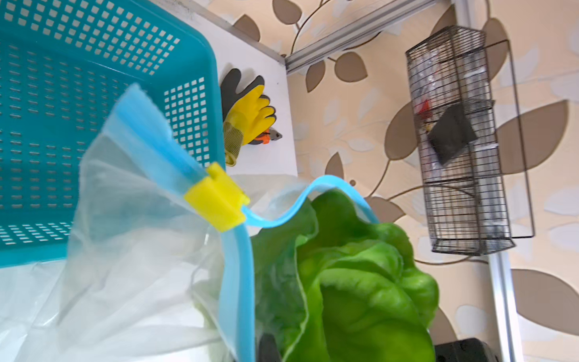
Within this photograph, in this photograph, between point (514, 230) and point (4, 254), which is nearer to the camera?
point (4, 254)

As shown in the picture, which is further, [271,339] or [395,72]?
[395,72]

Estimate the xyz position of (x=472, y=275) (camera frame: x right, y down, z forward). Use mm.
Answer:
(393, 196, 621)

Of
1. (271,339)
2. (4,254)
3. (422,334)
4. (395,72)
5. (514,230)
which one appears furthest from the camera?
(395,72)

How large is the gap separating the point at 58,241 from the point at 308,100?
2.349 feet

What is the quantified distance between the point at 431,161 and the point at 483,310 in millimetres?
329

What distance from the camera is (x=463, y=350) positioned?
20.4 cm

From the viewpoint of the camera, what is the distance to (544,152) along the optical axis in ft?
1.843

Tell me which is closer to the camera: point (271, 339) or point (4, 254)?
point (271, 339)

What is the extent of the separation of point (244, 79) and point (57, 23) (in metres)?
0.369

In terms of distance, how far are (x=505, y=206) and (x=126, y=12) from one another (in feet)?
2.307

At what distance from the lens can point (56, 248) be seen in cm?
19.4

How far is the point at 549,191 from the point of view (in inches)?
21.94

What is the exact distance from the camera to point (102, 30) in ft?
0.983

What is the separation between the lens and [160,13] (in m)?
0.311

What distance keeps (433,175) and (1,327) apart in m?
0.688

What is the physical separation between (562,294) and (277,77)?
0.730 m

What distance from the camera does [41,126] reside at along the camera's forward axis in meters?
0.270

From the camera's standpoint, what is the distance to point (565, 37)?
552 mm

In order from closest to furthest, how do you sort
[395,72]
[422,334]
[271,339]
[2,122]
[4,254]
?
1. [271,339]
2. [422,334]
3. [4,254]
4. [2,122]
5. [395,72]

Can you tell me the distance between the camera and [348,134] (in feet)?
2.493

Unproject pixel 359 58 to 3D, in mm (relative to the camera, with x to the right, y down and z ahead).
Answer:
(176, -297, 745)

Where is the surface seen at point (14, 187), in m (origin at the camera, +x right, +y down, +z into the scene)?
(-0.287, 0.006, 0.244)
